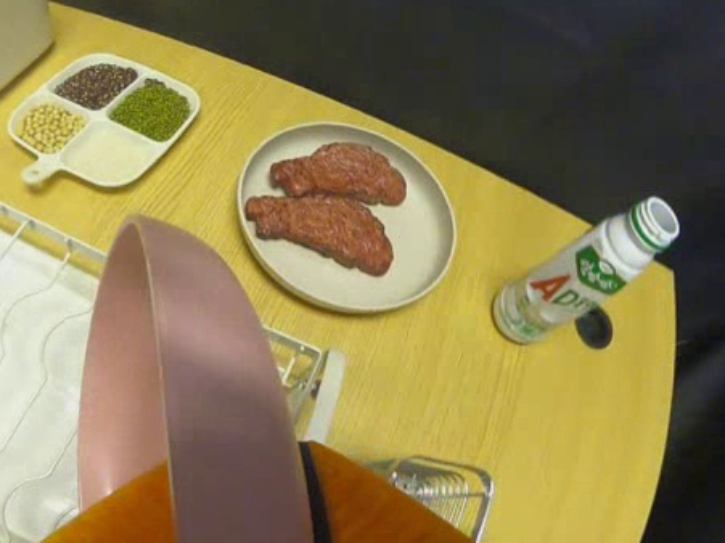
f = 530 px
[request] What distance separates the bottle @ [582, 270] from the camera? Reply in plain English.
[reply] The bottle @ [582, 270] is at a depth of 36.0 centimetres.
[request] What's the 3D distance the point at [645, 227] to the bottle @ [582, 270]? Reply in plain English.
[reply] Going straight from the point at [645, 227] to the bottle @ [582, 270] covers 6.1 centimetres.
[request] Find which of the point at [645, 227] and the pink plate @ [180, 418] lies farther from the camera. Reply in plain English.
[reply] Checking the point at [645, 227] against the pink plate @ [180, 418], the farther from the camera turns out to be the point at [645, 227].
[request] Please report the distance between the lens and the point at [306, 126]. Reply in plain English.
[reply] The photo places the point at [306, 126] at a depth of 47.3 centimetres.
